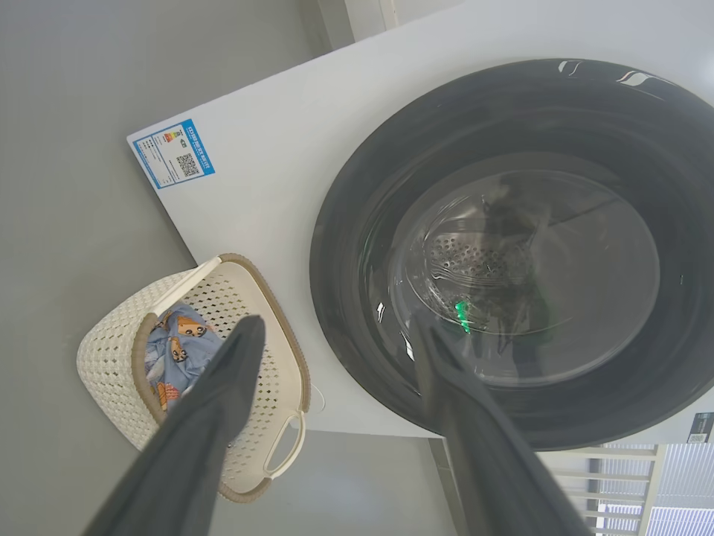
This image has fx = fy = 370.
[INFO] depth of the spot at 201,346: 46.7 centimeters
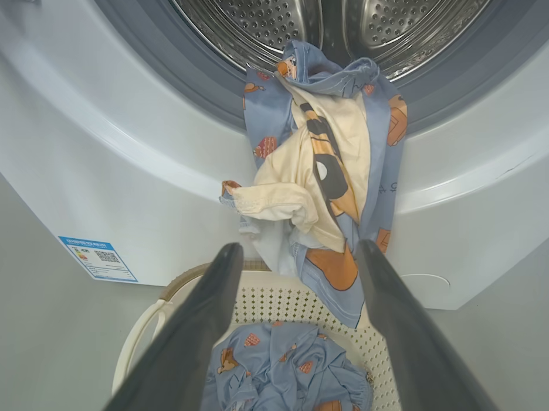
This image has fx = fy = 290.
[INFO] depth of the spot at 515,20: 16.4 centimeters
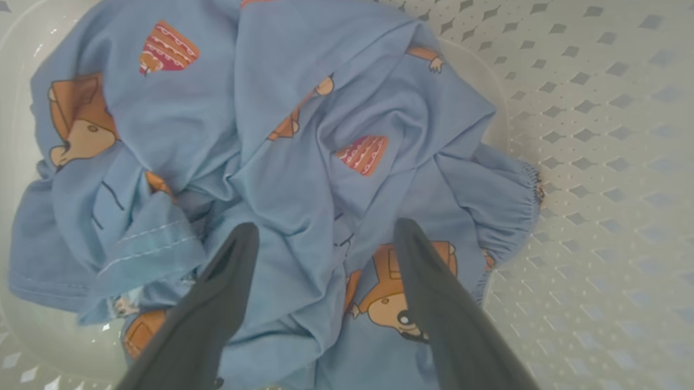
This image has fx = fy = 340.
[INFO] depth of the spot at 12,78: 15.8 centimeters
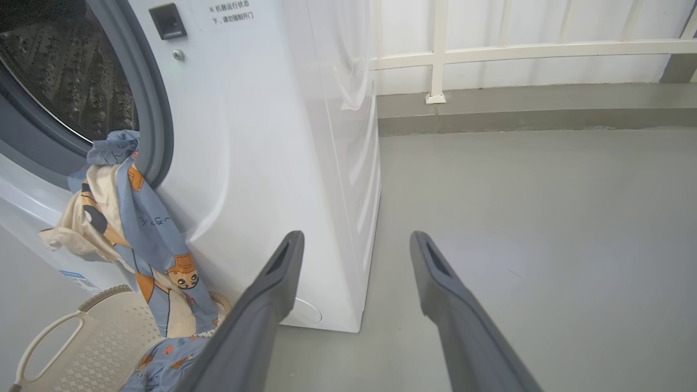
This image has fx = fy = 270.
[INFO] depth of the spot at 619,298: 41.9 centimeters
